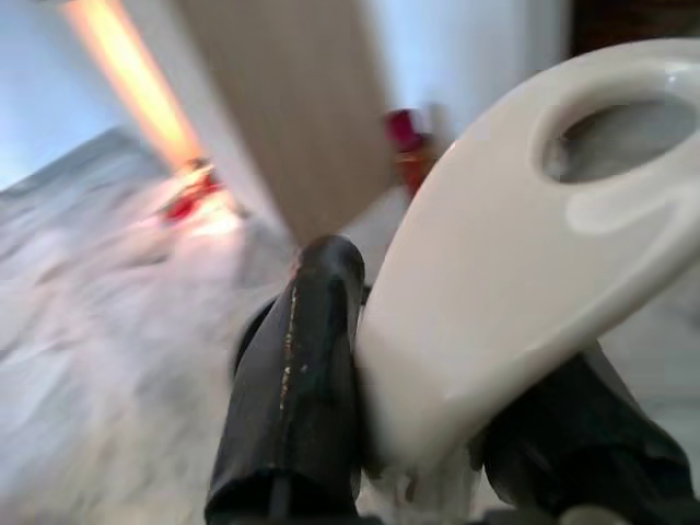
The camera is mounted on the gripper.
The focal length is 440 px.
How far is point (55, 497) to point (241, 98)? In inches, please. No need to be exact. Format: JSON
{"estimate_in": 37}
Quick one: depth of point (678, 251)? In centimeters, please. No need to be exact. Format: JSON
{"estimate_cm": 6}
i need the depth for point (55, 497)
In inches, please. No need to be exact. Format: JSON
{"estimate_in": 37}
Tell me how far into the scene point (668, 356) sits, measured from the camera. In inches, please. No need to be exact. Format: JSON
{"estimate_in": 33}
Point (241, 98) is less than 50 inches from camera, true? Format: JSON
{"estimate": true}
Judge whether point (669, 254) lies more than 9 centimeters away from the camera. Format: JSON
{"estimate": false}
